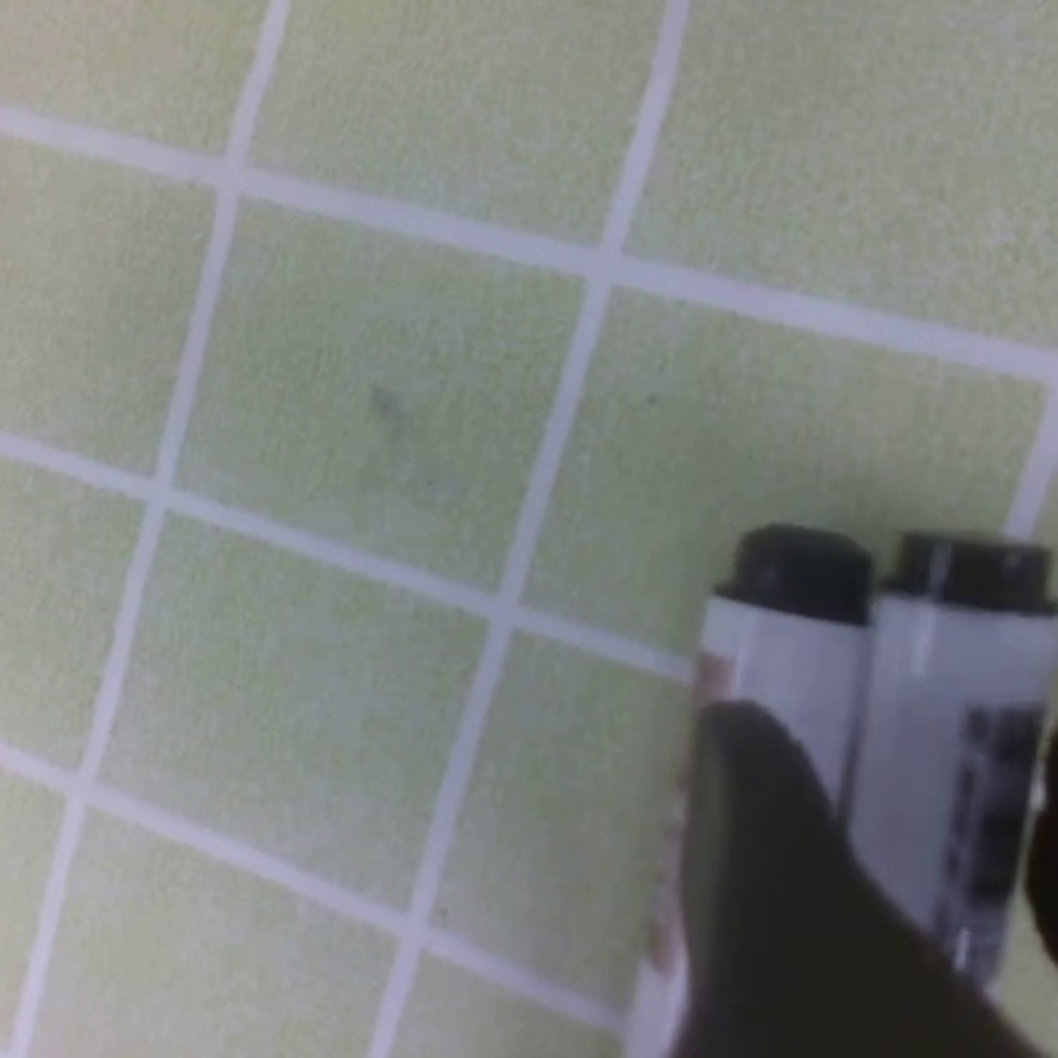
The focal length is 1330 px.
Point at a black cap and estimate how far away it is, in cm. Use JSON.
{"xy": [799, 571], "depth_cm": 13.5}
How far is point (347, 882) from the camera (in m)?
0.164
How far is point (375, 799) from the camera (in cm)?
16.2
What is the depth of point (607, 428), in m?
0.150
